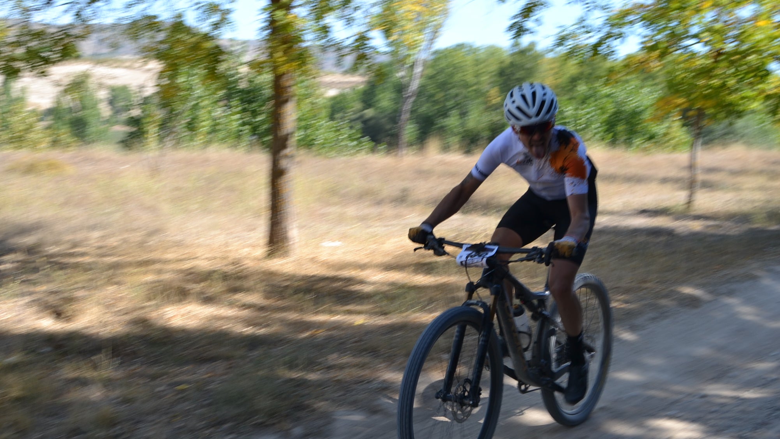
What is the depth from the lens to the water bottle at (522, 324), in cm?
419.5
